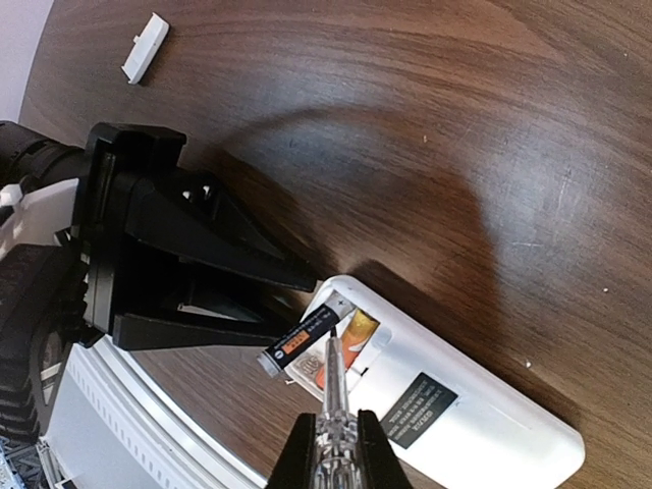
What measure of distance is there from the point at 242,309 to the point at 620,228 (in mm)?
166

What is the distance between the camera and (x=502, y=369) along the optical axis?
0.122 m

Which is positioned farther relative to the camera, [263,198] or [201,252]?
[263,198]

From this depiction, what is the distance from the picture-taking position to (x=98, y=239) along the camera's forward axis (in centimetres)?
11.1

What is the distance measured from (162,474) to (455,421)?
0.274 m

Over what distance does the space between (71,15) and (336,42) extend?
0.385 metres

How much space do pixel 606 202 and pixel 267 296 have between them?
0.155 m

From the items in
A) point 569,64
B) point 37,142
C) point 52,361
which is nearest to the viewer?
point 52,361

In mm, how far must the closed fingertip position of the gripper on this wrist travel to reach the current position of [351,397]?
34

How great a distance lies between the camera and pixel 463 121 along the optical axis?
121 millimetres

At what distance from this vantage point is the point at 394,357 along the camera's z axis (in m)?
0.121

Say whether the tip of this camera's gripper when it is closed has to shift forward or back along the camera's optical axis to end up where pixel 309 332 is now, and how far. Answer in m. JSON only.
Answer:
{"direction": "forward", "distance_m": 0.037}

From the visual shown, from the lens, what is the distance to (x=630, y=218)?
0.315 ft

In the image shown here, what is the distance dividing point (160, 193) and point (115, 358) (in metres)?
0.219

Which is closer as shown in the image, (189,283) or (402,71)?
(402,71)

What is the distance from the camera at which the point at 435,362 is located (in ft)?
0.379

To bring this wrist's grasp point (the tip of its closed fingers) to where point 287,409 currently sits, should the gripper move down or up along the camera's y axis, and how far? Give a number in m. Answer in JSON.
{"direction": "down", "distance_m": 0.034}

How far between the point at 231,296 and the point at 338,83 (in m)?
0.111

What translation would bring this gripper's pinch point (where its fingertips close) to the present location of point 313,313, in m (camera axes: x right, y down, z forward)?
(-0.009, -0.027, 0.041)

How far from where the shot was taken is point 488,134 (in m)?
0.118

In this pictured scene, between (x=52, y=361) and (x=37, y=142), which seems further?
(x=37, y=142)

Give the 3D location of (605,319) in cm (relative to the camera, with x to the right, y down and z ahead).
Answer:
(10.7, 3.0, 10.2)

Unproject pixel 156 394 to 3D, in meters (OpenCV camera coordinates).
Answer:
(-0.133, 0.116, 0.223)

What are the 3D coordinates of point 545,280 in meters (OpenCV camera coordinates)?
(0.081, 0.014, 0.113)

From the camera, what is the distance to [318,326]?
0.423ft

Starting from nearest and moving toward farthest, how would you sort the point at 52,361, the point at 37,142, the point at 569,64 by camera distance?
the point at 52,361 → the point at 569,64 → the point at 37,142

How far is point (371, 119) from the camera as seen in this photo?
13.7 cm
